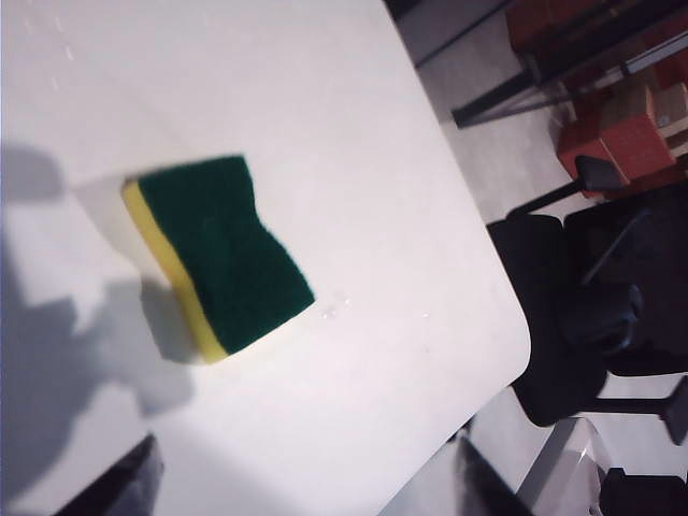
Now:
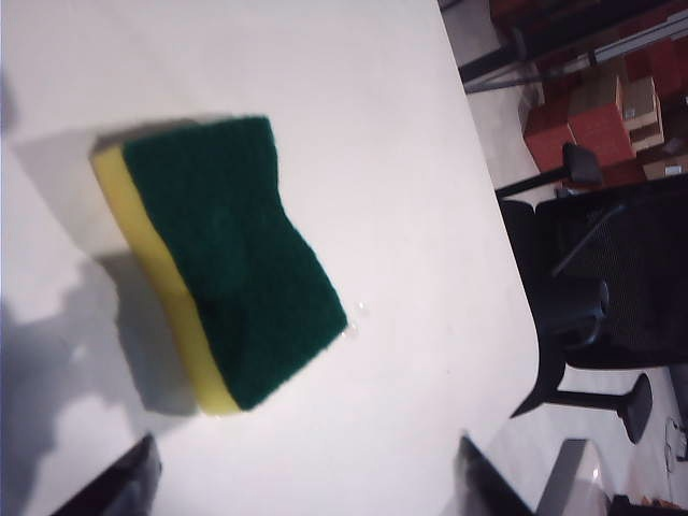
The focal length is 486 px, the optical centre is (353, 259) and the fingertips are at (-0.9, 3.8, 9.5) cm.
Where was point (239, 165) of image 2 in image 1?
[220, 188]
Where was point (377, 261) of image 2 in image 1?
[353, 260]
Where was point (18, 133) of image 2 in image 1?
[74, 179]
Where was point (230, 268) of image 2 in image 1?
[217, 258]
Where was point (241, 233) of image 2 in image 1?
[224, 235]
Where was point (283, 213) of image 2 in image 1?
[257, 220]
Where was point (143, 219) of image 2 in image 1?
[155, 228]
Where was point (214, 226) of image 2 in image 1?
[204, 230]
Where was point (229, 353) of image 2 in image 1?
[216, 314]
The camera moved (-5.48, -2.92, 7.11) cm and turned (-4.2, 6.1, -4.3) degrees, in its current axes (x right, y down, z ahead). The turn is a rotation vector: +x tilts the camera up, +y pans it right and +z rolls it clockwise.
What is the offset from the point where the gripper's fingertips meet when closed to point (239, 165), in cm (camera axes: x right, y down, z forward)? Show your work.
In image 1: (220, 188)
Lens distortion: small
With the camera's turn undone = (220, 188) rotated by (4.2, -6.1, 4.3) degrees = (168, 136)
Parallax in x = 168 - 239 = -71 px
Pixels from centre = 168 - 353 = -185 px
Depth = (focal length · move right - pixels from centre · move ahead) / parallax = (486 · (-5.48) - (-185) · 7.11) / (-71) = (-2663.28 - (-1315.35)) / (-71) = -1347.93 / (-71) = 19.0 cm
Right of the camera = (x - centre x) · depth / focal length = (239 - 353) · 19.0 / 486 = -4.5 cm
Down from the camera = (y - centre y) · depth / focal length = (165 - 259) · 19.0 / 486 = -3.7 cm
From the fingertips = (right, down, depth) - fingertips = (-4.5, -3.7, 19.0) - (-0.9, 3.8, 9.5) = (-3.6, -7.5, 9.5) cm
If I closed now, would that point be between the fingertips? no
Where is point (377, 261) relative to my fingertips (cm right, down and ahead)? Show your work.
In image 1: (353, 260)
Lens distortion: small
With the camera's turn undone = (353, 260) rotated by (4.2, -6.1, 4.3) degrees = (302, 222)
Parallax in x = 302 - 377 = -75 px
Pixels from centre = 302 - 353 = -51 px
Depth = (focal length · move right - pixels from centre · move ahead) / parallax = (486 · (-5.48) - (-51) · 7.11) / (-75) = (-2663.28 - (-362.61)) / (-75) = -2300.67 / (-75) = 30.7 cm
Right of the camera = (x - centre x) · depth / focal length = (377 - 353) · 30.7 / 486 = 1.5 cm
Down from the camera = (y - centre y) · depth / focal length = (261 - 259) · 30.7 / 486 = 0.1 cm
From the fingertips = (right, down, depth) - fingertips = (1.5, 0.1, 30.7) - (-0.9, 3.8, 9.5) = (2.4, -3.7, 21.2) cm
If I closed now, would that point be between the fingertips? no
